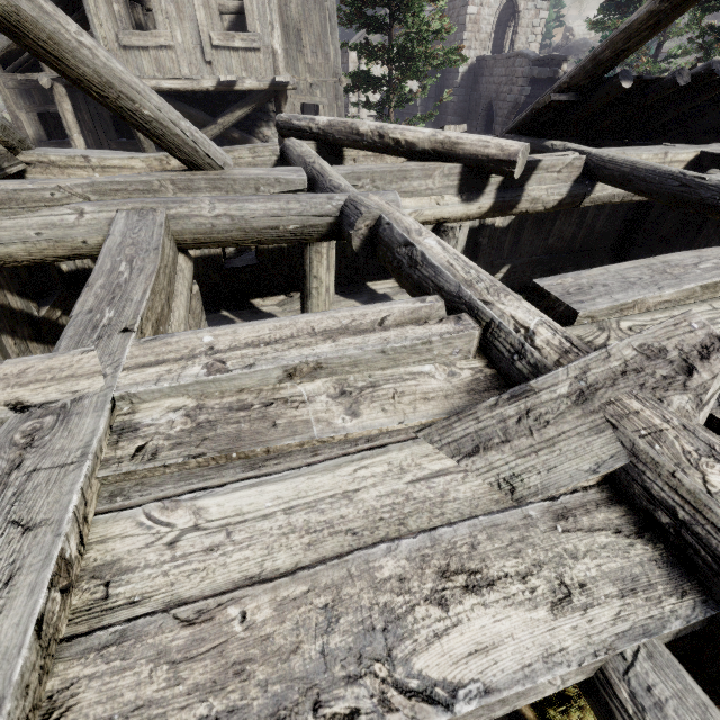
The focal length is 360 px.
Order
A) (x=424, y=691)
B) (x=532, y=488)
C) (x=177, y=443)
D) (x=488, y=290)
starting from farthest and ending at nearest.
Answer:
(x=488, y=290), (x=177, y=443), (x=532, y=488), (x=424, y=691)

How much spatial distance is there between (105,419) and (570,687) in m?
6.28

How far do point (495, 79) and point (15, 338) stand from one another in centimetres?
2856

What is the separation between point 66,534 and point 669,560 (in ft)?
5.66

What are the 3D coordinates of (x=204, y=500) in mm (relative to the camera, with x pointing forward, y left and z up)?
(1231, 533, -479)

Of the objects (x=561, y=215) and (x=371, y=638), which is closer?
(x=371, y=638)

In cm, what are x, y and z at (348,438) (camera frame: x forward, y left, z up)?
(143, 5, -31)

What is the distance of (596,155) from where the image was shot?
587cm

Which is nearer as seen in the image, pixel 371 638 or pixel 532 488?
pixel 371 638

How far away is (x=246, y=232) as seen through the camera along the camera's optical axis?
11.0 ft

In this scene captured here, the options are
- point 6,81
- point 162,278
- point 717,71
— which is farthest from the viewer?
point 6,81

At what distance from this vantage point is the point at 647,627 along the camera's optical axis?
926 mm

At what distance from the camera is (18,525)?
3.30 ft

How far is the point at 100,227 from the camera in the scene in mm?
3027

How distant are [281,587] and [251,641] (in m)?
0.13

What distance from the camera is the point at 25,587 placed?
34.7 inches

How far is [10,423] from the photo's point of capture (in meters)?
1.31

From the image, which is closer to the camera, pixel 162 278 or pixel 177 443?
pixel 177 443

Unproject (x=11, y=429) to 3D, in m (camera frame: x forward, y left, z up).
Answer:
(1.29, 1.24, -0.25)

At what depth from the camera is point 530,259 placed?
396 inches

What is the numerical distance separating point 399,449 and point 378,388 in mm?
313

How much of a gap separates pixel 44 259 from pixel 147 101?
1.99 metres

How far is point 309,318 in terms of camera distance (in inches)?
71.7
